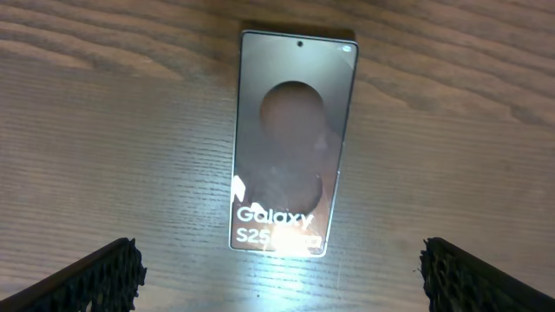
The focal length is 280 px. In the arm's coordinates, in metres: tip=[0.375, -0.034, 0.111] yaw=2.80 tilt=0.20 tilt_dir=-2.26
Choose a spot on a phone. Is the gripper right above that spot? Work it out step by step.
Phone: at (293, 142)
Going straight down, the gripper lands at: (268, 160)
Gap right in the image: about 0.019 m
Gap up in the image: about 0.013 m
Image right, in the arm's axes = (cos(yaw), sin(yaw)) = (cos(2.80), sin(2.80)) = (-0.942, 0.335)
Image up, in the arm's axes = (-sin(yaw), cos(yaw)) = (-0.335, -0.942)
Move = gap right * image right + gap up * image up = 0.019 * (-0.942, 0.335) + 0.013 * (-0.335, -0.942) = (-0.022, -0.006) m
New position = tip + move = (0.375, -0.034) + (-0.022, -0.006) = (0.353, -0.040) m
Length of the move = sqrt((-0.022)^2 + (-0.006)^2) = 0.023 m
Lined up (within 0.02 m)? 0.023 >= 0.02, so no
